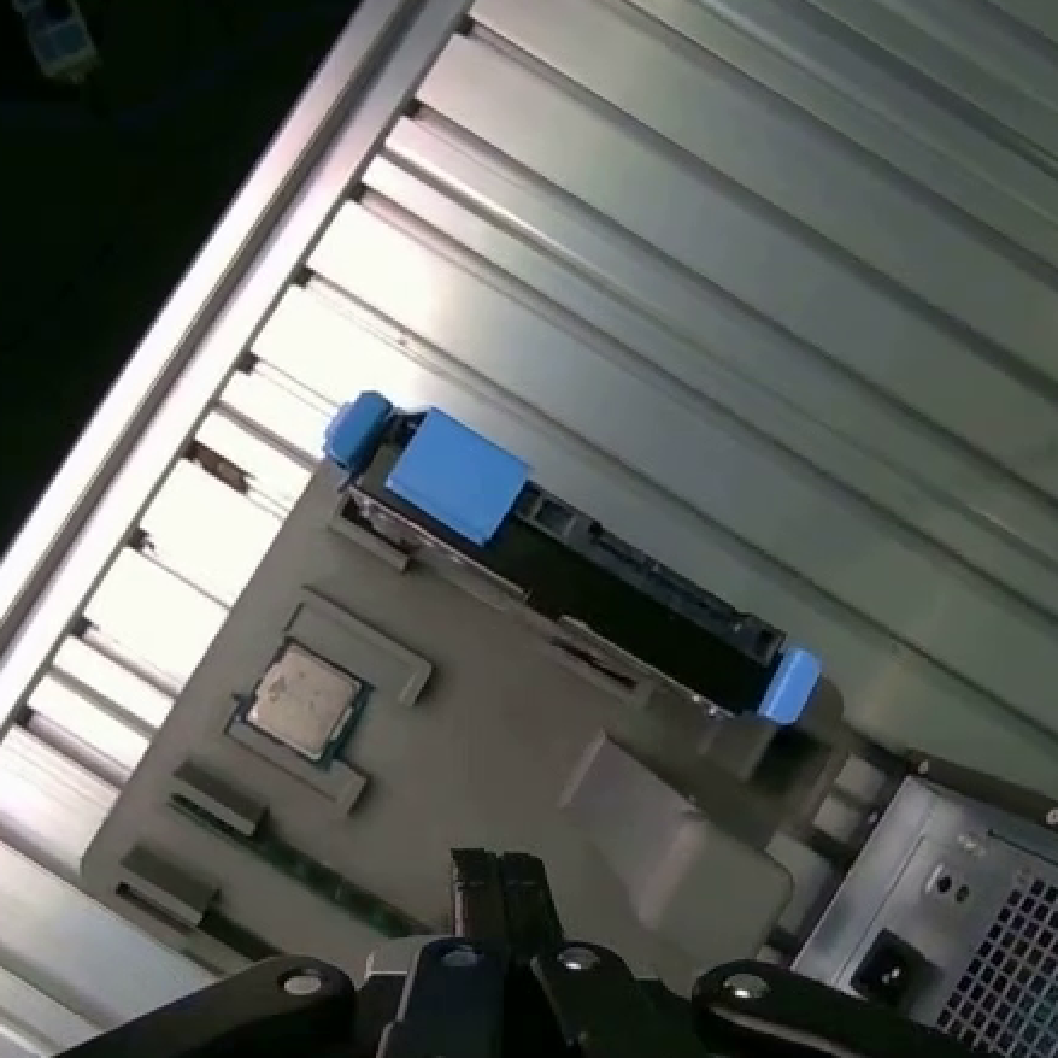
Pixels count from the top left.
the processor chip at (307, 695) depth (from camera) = 34.7 cm
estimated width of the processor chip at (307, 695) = 3.4 cm
